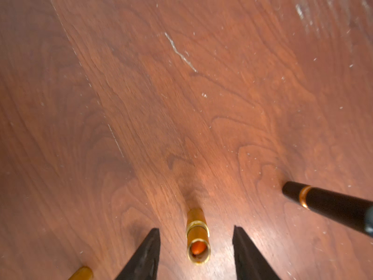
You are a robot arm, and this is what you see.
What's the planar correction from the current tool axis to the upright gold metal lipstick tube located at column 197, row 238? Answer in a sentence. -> 0.1 cm left and 1.9 cm down should do it.
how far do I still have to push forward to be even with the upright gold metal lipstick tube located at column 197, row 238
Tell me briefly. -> About 0.9 cm along the axis.
